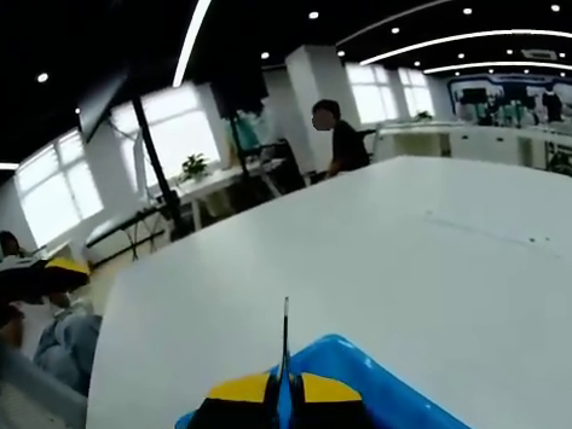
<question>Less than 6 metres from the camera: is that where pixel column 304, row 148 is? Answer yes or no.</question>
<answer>Yes.</answer>
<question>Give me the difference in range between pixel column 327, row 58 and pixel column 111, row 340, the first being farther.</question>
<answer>~3.20 metres.</answer>
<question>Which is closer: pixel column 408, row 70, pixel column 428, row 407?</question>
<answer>Pixel column 428, row 407.</answer>
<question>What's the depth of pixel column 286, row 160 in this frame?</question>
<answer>~2.58 metres.</answer>
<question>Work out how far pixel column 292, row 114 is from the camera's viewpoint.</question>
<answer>~4.45 metres.</answer>
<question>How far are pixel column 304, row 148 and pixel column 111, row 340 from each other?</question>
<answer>~4.58 metres.</answer>
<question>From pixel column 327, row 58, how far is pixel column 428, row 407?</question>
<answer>~4.31 metres.</answer>
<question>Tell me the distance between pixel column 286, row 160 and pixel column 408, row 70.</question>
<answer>~5.10 metres.</answer>
